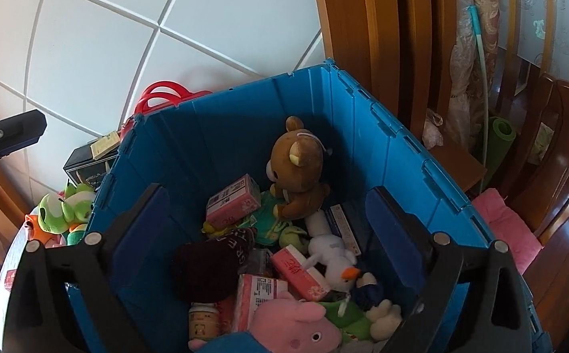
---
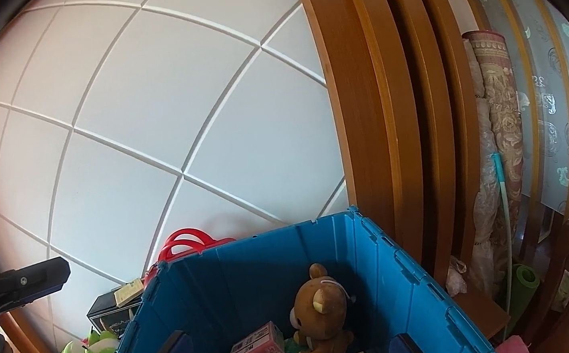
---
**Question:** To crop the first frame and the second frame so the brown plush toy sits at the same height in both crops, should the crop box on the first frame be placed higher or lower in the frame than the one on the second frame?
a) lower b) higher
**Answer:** b

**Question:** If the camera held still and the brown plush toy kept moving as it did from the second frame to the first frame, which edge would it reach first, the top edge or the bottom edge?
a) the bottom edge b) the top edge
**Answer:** b

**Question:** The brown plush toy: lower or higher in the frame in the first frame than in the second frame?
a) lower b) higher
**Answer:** b

